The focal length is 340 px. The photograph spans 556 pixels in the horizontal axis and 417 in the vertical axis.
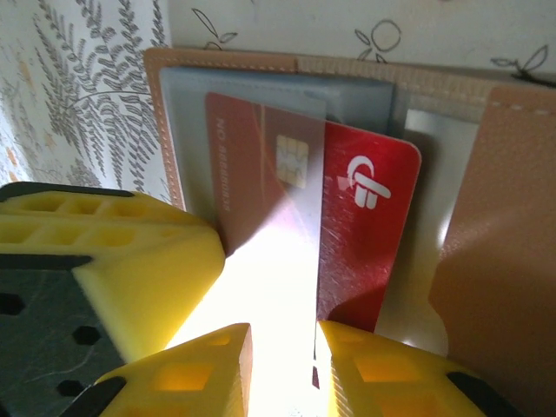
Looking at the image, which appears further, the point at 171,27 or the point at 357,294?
the point at 171,27

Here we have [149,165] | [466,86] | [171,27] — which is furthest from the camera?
[149,165]

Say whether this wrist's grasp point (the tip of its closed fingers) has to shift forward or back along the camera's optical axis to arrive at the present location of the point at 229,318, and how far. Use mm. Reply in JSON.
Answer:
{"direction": "forward", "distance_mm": 39}

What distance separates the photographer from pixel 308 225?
0.08 meters

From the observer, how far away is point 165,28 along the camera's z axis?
0.349 feet

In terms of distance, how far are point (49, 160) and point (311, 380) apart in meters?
0.25

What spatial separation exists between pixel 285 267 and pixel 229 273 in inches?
1.17

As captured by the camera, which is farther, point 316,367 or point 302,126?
point 316,367

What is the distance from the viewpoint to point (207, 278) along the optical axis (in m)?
0.10

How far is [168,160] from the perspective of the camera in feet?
0.41

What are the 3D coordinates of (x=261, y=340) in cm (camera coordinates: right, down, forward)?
(-0.7, 4.8, 12.2)

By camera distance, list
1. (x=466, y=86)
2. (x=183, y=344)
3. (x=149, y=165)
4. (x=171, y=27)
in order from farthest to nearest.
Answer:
(x=149, y=165)
(x=171, y=27)
(x=183, y=344)
(x=466, y=86)

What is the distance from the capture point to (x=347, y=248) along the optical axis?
0.07 m

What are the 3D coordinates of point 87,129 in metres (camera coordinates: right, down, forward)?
(-0.103, -0.042, 0.180)

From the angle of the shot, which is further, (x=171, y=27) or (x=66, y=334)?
(x=171, y=27)

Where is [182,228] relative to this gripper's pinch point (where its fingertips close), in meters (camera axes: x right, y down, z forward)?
(-0.030, -0.030, 0.006)

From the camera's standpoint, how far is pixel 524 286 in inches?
2.17

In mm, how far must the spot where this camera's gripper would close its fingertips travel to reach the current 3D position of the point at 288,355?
25

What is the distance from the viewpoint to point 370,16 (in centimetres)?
6.6

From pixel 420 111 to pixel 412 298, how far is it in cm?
4.0

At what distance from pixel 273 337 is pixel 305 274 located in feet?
0.12

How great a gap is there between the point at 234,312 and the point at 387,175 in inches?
3.38

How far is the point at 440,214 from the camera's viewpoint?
6.7 centimetres

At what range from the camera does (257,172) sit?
8.6 cm

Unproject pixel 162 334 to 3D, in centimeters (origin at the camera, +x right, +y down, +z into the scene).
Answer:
(-3.2, 3.4, 9.1)

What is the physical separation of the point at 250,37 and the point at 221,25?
0.01 meters

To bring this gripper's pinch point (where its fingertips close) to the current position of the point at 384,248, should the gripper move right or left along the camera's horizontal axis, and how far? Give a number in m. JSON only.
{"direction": "right", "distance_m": 0.020}
